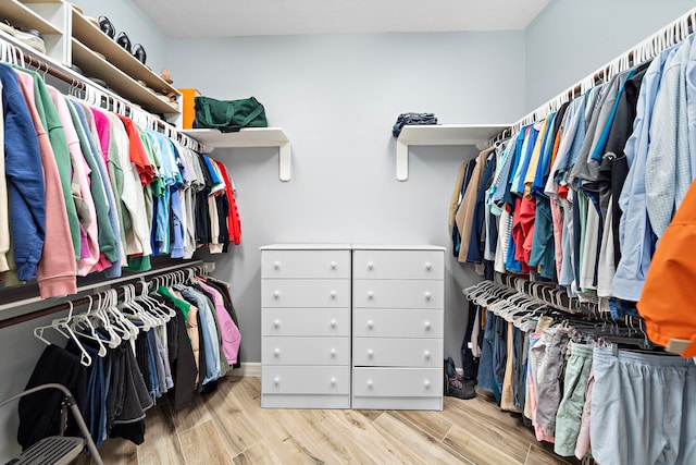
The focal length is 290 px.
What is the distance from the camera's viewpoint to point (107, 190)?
1.18 meters

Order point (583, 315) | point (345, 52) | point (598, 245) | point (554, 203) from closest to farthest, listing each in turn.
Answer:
point (598, 245)
point (554, 203)
point (583, 315)
point (345, 52)

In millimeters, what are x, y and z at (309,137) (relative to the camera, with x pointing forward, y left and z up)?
(2330, 313, 766)

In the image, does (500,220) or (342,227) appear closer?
(500,220)

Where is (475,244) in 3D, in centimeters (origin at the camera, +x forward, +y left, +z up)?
(188, -84, -8)

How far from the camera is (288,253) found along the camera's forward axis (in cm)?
184

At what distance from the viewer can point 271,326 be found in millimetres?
1837

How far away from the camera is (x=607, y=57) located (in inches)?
60.9

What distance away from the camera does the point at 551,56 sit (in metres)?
1.98

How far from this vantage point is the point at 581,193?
1.07 m

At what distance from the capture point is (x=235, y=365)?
2.24m

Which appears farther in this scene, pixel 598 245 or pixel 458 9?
pixel 458 9

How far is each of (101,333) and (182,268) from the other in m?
0.76

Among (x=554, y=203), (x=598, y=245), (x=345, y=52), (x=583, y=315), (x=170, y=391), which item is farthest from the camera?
(x=345, y=52)

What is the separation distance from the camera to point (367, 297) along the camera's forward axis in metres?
1.84

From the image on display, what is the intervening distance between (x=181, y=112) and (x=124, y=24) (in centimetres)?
61

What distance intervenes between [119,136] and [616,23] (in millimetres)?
2531

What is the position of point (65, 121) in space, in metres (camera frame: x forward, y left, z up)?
(1.06, 1.04, 0.41)

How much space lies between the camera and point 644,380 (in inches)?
40.0

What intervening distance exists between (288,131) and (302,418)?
80.4 inches

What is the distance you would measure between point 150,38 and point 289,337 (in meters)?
2.40

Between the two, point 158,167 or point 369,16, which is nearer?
point 158,167

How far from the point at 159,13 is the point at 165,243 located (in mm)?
1783
